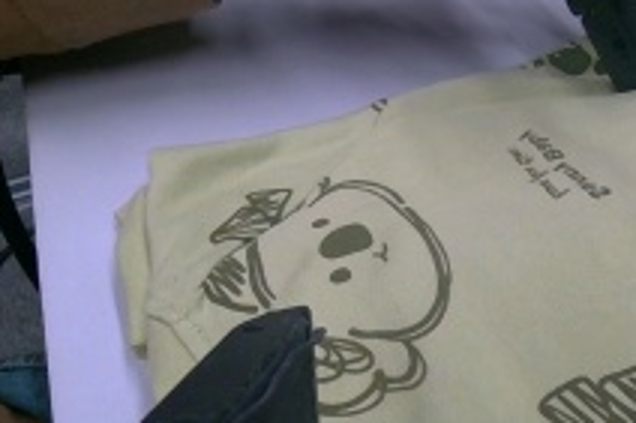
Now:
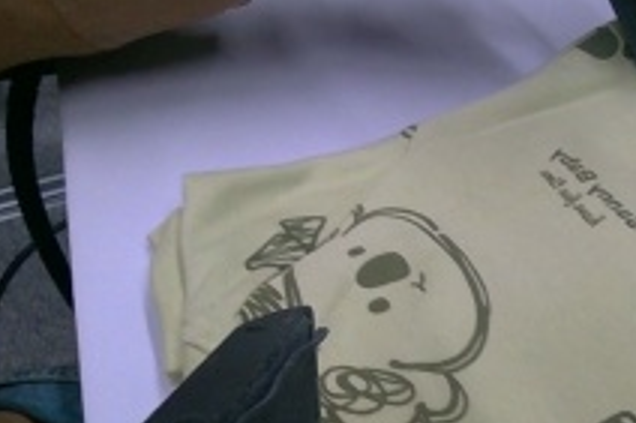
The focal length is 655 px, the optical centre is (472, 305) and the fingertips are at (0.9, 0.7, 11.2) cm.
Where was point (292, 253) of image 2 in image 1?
[257, 226]
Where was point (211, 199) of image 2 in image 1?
[177, 174]
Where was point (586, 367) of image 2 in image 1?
[545, 335]
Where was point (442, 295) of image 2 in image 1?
[404, 265]
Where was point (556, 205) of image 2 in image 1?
[522, 180]
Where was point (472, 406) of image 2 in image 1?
[430, 372]
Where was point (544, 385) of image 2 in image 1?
[502, 352]
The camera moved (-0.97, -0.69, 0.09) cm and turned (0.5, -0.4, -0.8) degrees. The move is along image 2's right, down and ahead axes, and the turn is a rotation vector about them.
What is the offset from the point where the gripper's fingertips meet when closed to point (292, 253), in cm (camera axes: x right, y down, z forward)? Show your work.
Match in image 1: (257, 226)
Lens distortion: small
Without the rotation = (257, 226) rotated by (-0.5, 0.4, 0.8) degrees = (263, 229)
Disparity in x = 263 - 292 = -29 px
Pixels from centre = 263 - 472 = -209 px
Depth = (focal length * move right - pixels from centre * move ahead) / disparity = (655 * (-0.97) - (-209) * 0.09) / (-29) = (-635.35 - (-18.81)) / (-29) = -616.54 / (-29) = 21.3 cm
Right of the camera = (x - centre x) * depth / focal length = (292 - 472) * 21.3 / 655 = -5.9 cm
Down from the camera = (y - centre y) * depth / focal length = (253 - 305) * 21.3 / 655 = -1.7 cm
From the fingertips = (right, down, depth) - fingertips = (-5.9, -1.7, 21.3) - (0.9, 0.7, 11.2) = (-6.8, -2.4, 10.1) cm
Between the fingers? no
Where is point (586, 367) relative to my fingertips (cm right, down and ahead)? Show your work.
Match in image 1: (545, 335)
Lens distortion: small
Without the rotation = (545, 335) rotated by (-0.5, 0.4, 0.8) degrees = (549, 342)
Disparity in x = 549 - 586 = -37 px
Pixels from centre = 549 - 472 = 77 px
Depth = (focal length * move right - pixels from centre * move ahead) / disparity = (655 * (-0.97) - 77 * 0.09) / (-37) = (-635.35 - 6.93) / (-37) = -642.28 / (-37) = 17.4 cm
Right of the camera = (x - centre x) * depth / focal length = (586 - 472) * 17.4 / 655 = 3.0 cm
Down from the camera = (y - centre y) * depth / focal length = (367 - 305) * 17.4 / 655 = 1.6 cm
From the fingertips = (right, down, depth) - fingertips = (3.0, 1.6, 17.4) - (0.9, 0.7, 11.2) = (2.1, 0.9, 6.2) cm
Between the fingers? no
